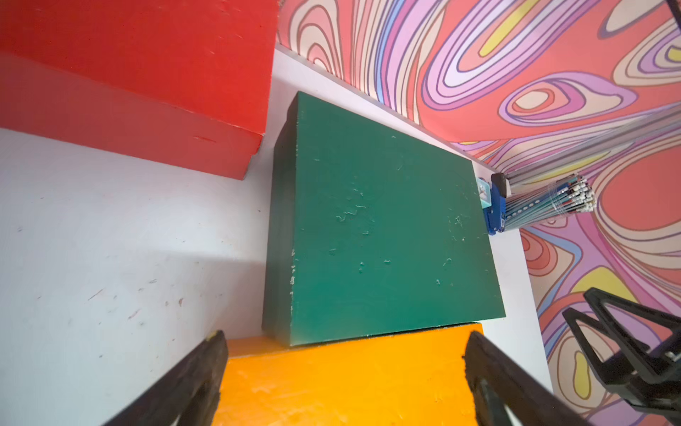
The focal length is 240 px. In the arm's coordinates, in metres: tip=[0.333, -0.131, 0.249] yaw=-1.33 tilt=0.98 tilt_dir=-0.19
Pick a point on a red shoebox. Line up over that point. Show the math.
Red shoebox: pixel (143, 78)
Going straight down, the gripper lands at: (236, 323)
Offset right in the picture ≈ -0.119 m
Offset up in the picture ≈ 0.178 m
Picture right, in the arm's axes = (cos(yaw), sin(yaw)) = (cos(-1.33), sin(-1.33)) = (0.238, -0.971)
Picture up, in the arm's axes = (-sin(yaw), cos(yaw)) = (0.971, 0.238)
Move = offset right × picture right + offset up × picture up = -0.119 × (0.238, -0.971) + 0.178 × (0.971, 0.238) = (0.145, 0.158) m
Goal = tip + move = (0.333, -0.131) + (0.145, 0.158) = (0.478, 0.027) m
Distance to move = √(0.145² + 0.158²) = 0.214 m
Lined up to begin with (within 0.02 m)? 0.214 ≥ 0.02, so no
